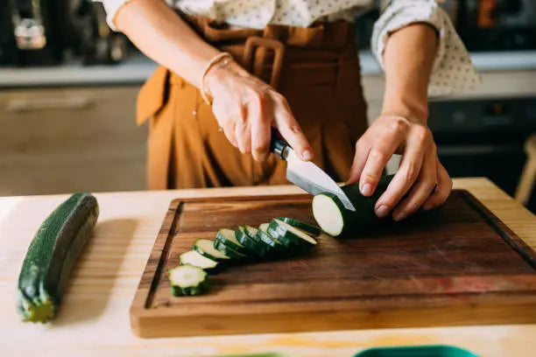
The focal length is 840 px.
**Question:** Estimate how far from the lens the zucchini at (54, 256) is. A rough figure will do.
**Answer:** 879 millimeters

**Question:** Could you work out the distance between the gold bracelet at (206, 72) and the kitchen knife at (306, 172)? A rough figure will do.
**Answer:** 174 millimeters

**Question:** Looking at this photo, what's the depth of the gold bracelet at (206, 72)? A rough figure will do.
**Answer:** 1031 millimeters

**Question:** Please tell me whether the partially sliced zucchini at (345, 216) or the spot at (322, 132) is farther from the camera.
**Answer:** the spot at (322, 132)

**Question:** What is the true 3D distance from the partially sliced zucchini at (345, 216) to the zucchini at (54, 256)? A rough figure will do.
**Answer:** 318 millimeters

**Question:** The kitchen knife at (306, 172) is how far from the camera? A rough figure will do.
**Answer:** 1020 millimeters

